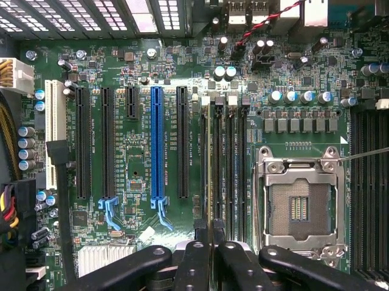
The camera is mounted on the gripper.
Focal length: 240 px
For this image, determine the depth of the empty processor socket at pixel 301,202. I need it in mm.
196
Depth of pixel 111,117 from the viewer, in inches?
7.7
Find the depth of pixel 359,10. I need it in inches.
7.4
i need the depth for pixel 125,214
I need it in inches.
7.8
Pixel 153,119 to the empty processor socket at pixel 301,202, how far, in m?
0.139
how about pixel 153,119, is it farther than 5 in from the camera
Yes
